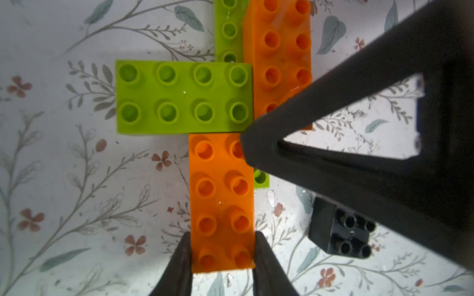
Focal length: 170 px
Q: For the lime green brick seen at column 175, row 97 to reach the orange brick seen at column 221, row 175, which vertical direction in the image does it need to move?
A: down
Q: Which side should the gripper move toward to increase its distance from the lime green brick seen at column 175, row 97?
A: right
